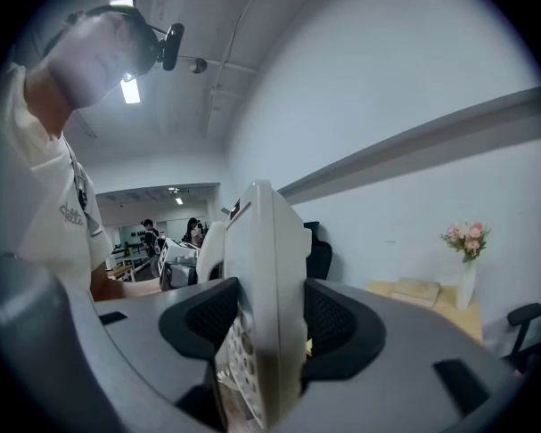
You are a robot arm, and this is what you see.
Input: Give me the direct distance from the surface at [247, 117] to the surface at [171, 178]. Report lengths in m.
Output: 1.91 meters.
Input: Give me the direct distance from the surface at [159, 133] to the surface at [356, 136]. Report lengths in m.
Output: 3.72 meters.
Input: Give me the direct distance from the surface at [355, 135] to the surface at [164, 144]. Report lengths in m.
Output: 3.47 meters.
Input: Please verify whether the lens is less than 0.91 meters from the surface at [159, 133].
Output: No.
Input: So is the surface at [356, 136] further from the camera than 0.2 meters, would you say?
Output: Yes.
Input: For this image, determine the depth of the surface at [355, 135]. Report lengths in m.
Output: 0.56 meters.
Input: I need to know which of the surface at [171, 178] and the surface at [247, 117] is farther from the camera.
Output: The surface at [171, 178].
Input: The surface at [164, 144] vs the surface at [254, 114]: is the first one farther from the camera?
Output: Yes.
